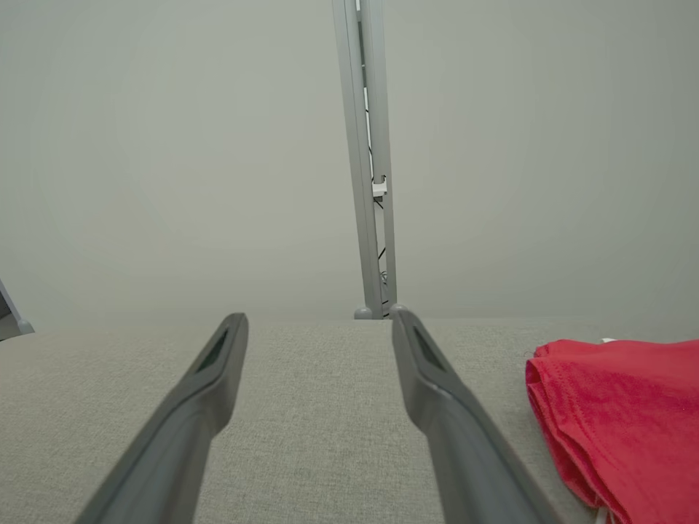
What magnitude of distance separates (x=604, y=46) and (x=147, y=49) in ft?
2.383

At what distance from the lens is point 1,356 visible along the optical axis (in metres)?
0.468

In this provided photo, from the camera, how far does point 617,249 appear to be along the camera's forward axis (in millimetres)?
658

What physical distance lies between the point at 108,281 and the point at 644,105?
42.25 inches

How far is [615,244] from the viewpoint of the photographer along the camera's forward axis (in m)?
0.656

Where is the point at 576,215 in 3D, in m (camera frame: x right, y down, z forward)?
(0.386, -0.079, 0.646)

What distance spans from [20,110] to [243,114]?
455mm

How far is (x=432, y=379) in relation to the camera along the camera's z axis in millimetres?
82

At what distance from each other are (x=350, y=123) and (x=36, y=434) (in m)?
0.595

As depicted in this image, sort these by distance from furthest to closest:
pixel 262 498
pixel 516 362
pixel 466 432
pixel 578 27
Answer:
pixel 578 27, pixel 516 362, pixel 262 498, pixel 466 432

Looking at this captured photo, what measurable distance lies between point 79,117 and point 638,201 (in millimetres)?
1009

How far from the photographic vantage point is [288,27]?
1.865 ft

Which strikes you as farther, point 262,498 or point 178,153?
point 178,153

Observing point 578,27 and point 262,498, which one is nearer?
point 262,498

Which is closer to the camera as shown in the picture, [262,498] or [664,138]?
[262,498]

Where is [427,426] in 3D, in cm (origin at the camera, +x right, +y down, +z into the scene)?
(1.7, 3.7, 8.3)

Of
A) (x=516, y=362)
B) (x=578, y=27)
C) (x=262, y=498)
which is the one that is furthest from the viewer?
(x=578, y=27)

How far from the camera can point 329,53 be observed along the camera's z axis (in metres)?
0.582

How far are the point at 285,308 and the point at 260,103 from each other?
417 millimetres

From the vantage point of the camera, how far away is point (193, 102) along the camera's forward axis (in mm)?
621

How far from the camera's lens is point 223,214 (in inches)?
27.82

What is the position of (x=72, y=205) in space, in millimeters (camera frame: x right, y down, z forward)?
(-596, -122, 711)

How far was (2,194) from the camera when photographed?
27.98 inches
